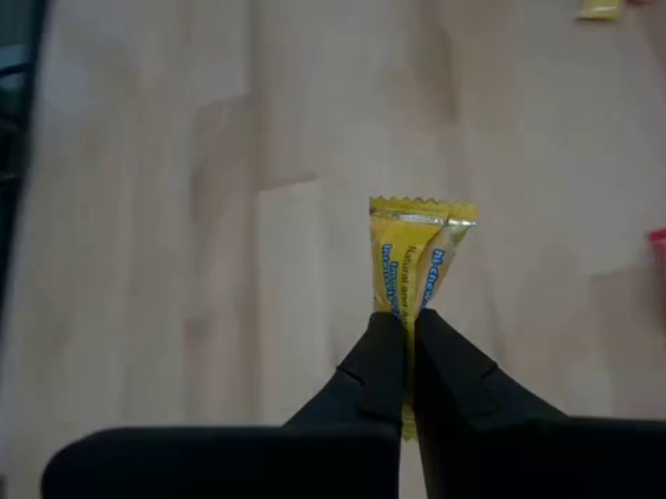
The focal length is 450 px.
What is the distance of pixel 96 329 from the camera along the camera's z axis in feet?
1.000

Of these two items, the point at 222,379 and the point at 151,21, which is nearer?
the point at 222,379

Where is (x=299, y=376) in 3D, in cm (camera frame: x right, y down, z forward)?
(-1.9, 7.2, 25.5)

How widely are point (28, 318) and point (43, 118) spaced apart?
0.552ft

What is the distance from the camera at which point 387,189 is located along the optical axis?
270mm

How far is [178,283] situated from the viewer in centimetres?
29.5

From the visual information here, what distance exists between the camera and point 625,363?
0.209m

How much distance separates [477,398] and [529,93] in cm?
24.7

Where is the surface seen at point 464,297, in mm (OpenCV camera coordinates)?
(71, 26, 240)

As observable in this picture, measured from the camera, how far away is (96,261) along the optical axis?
321 mm

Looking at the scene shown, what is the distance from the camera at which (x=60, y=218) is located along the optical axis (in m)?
0.342

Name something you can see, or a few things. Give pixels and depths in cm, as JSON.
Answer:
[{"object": "yellow candy", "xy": [419, 259], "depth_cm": 10.0}]

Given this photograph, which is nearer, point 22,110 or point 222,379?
point 222,379

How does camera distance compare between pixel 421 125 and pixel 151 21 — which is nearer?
pixel 421 125

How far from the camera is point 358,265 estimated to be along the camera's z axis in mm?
263

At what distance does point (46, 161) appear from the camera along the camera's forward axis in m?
0.364

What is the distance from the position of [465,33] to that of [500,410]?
28.3cm

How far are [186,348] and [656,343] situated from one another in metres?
0.256
